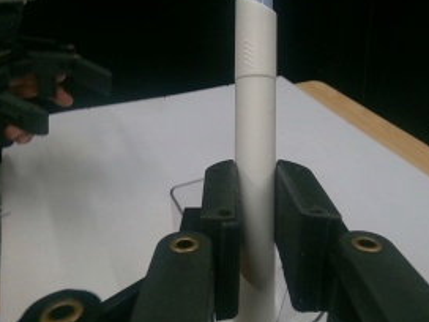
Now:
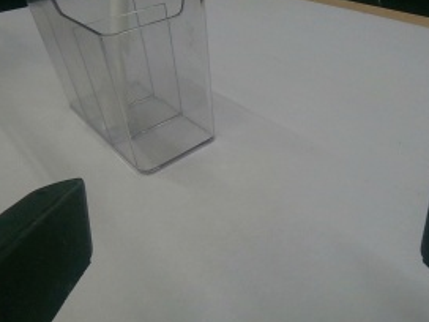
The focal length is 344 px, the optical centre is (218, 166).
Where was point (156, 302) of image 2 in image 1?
out of view
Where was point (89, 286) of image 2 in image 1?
out of view
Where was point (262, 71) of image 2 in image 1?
hidden
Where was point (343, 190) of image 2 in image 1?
out of view
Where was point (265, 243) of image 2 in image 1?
out of view
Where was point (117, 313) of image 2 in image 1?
out of view
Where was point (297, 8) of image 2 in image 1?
[397, 171]
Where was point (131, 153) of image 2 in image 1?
out of view
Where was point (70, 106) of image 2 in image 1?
hidden
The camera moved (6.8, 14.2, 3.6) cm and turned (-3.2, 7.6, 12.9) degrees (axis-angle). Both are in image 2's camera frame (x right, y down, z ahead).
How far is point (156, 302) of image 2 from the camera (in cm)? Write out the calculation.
In image 1: out of view, so can't triangulate
Depth ~ 14.8 cm
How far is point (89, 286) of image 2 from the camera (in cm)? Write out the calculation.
In image 1: out of view, so can't triangulate
Depth ~ 15.6 cm
